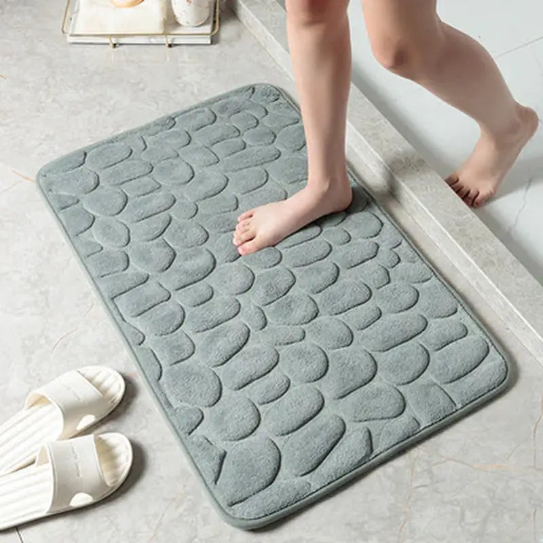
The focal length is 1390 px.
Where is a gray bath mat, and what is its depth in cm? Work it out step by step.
Pixel: (265, 315)
Opposite edges: (102, 142), (404, 444)
Size in pixels = √((404 - 102)² + (444 - 142)²) = 427 px
Actual size ≈ 71.0 cm
Depth = focal length · actual size / size in pixels = 1390 · 71.0 / 427 = 231.1 cm
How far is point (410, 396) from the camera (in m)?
2.196
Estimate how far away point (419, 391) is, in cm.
220.1
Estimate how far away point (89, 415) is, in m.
2.186
